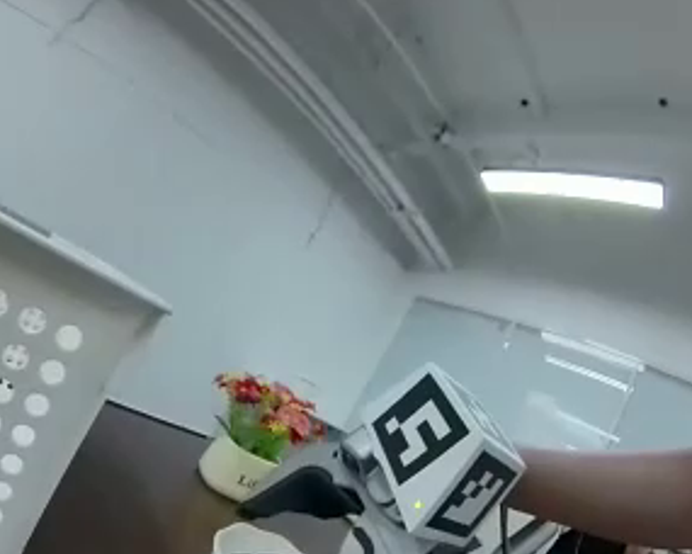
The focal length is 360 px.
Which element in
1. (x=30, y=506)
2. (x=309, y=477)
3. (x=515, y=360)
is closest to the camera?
(x=30, y=506)

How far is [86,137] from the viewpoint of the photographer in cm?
203.9

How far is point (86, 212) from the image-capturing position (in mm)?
2072

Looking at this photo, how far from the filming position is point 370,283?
396.1 centimetres

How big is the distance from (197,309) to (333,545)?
2.48m

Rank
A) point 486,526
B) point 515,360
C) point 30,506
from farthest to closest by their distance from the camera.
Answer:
point 515,360 → point 486,526 → point 30,506

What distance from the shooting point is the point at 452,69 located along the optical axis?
3163 mm

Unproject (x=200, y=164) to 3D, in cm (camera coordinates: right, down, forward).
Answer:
(-103.2, -88.1, 262.3)

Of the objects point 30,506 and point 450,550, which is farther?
point 450,550

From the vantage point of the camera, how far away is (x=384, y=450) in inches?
8.38

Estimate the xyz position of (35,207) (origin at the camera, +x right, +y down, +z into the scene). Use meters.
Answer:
(-1.894, -0.565, 1.840)

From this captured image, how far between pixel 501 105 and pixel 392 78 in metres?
0.95

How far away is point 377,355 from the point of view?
4.02 m

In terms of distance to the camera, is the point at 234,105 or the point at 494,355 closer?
the point at 234,105

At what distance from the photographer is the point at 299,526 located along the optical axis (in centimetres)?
50.1

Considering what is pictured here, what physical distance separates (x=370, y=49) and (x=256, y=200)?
1.52m

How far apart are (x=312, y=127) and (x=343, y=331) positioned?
1.95 m

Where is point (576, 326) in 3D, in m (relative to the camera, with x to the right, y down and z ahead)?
(1.939, 0.323, 2.980)

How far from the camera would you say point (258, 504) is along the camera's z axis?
0.26m

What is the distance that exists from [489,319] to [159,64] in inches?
134.55

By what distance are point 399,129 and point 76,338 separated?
12.712 ft

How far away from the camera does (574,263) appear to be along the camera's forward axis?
3308mm

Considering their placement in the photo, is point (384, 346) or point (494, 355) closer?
point (494, 355)
